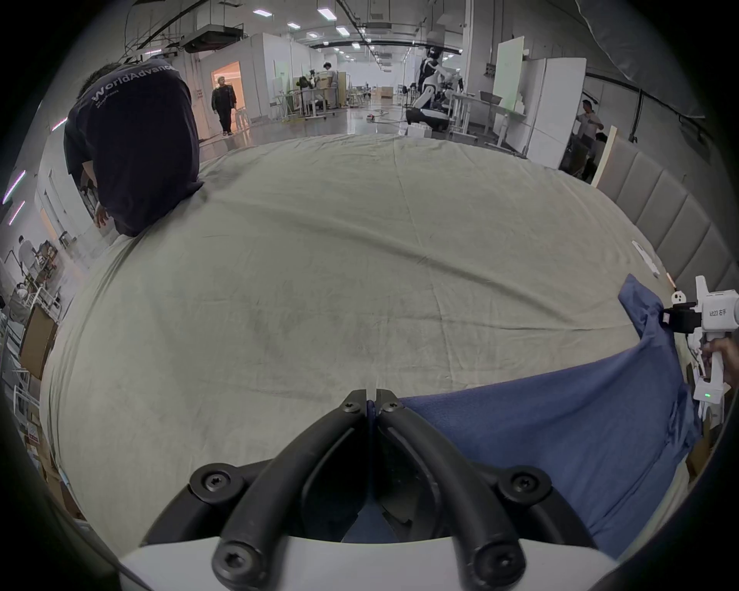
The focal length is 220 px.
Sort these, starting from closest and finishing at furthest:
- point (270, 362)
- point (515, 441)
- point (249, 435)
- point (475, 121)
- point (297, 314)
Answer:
point (515, 441) → point (249, 435) → point (270, 362) → point (297, 314) → point (475, 121)

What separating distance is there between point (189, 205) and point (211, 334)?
0.425 meters

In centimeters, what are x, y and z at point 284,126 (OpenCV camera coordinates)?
(-183.2, -364.1, 354.2)

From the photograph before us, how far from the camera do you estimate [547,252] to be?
26.6 centimetres

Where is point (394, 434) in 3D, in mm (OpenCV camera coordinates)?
(10, 54, 74)

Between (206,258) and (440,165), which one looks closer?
(206,258)

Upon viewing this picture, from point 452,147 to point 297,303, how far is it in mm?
719

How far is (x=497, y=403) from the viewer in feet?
0.405

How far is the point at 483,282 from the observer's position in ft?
0.734

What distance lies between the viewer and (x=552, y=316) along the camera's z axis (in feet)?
0.644

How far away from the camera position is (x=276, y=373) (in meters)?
0.163

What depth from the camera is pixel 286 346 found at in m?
0.178

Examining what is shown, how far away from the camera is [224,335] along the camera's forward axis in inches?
7.18

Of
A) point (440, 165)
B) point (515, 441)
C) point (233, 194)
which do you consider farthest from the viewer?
point (440, 165)

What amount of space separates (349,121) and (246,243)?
4564 millimetres

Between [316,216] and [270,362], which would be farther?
[316,216]

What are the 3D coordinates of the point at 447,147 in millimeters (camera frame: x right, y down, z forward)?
(255, -490, 582)

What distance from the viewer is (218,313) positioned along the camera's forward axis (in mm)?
198

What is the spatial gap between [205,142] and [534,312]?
285.50 inches

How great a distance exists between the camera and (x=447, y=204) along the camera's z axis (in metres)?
0.328

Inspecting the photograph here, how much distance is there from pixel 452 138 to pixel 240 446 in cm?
379.6

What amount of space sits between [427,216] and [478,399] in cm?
25.7

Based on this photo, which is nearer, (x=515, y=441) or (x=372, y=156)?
(x=515, y=441)
